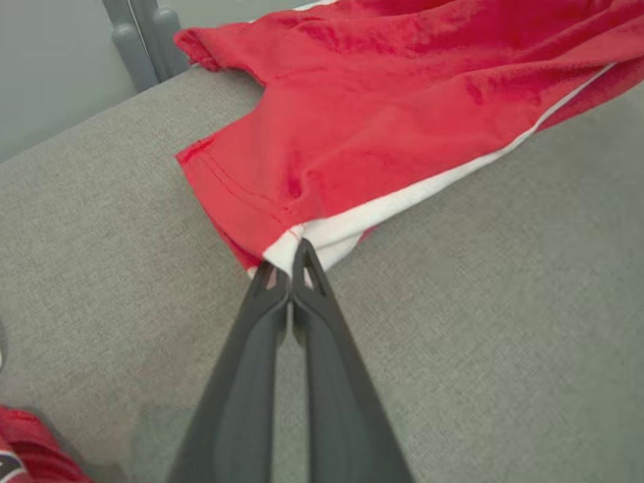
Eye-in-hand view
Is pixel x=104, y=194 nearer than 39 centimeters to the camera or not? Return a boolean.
true
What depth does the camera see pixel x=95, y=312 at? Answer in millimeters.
around 184 millimeters
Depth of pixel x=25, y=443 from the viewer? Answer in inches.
around 5.3 inches
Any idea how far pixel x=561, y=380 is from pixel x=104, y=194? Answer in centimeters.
around 33.4 centimeters
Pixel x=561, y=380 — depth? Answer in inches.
around 9.1 inches
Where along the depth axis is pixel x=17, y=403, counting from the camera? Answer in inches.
around 6.3 inches
